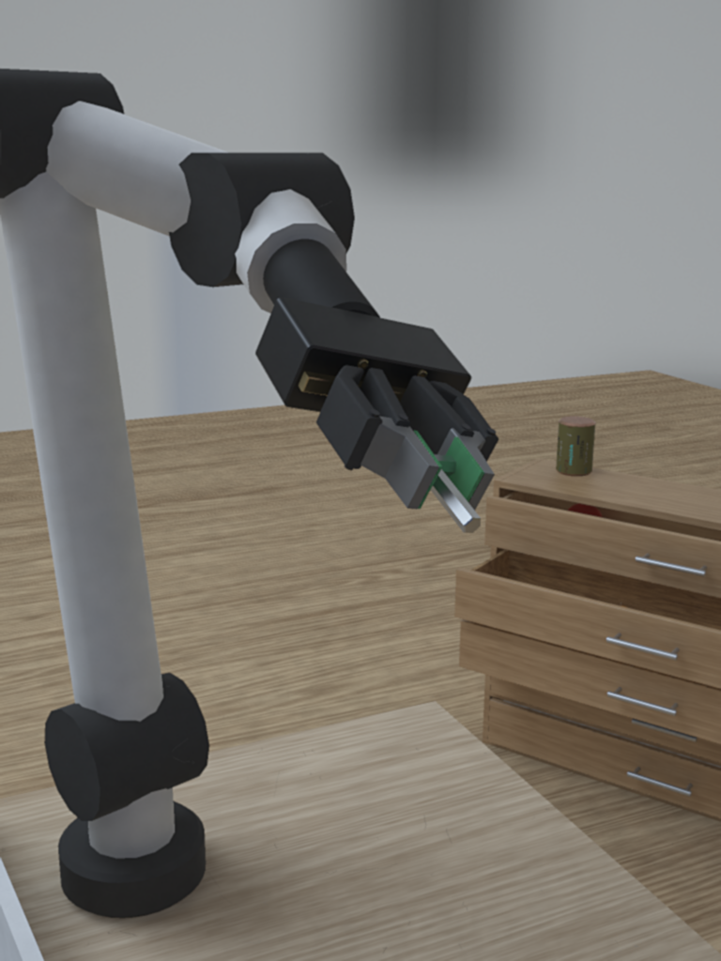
camera range to the spot at pixel column 169, row 786	79 centimeters
the hex key at column 453, row 496 observed depth	49 centimeters
3D distance between the hex key at column 453, row 496 and the spot at pixel column 621, row 731	188 centimeters
estimated 3D distance, the spot at pixel column 99, row 114 to the spot at pixel column 307, row 812	54 centimeters
the spot at pixel column 82, row 840 depth	80 centimeters
the spot at pixel column 307, row 812 camera distance	90 centimeters
the spot at pixel column 169, row 786 ↔ the spot at pixel column 222, row 452 distance	395 centimeters
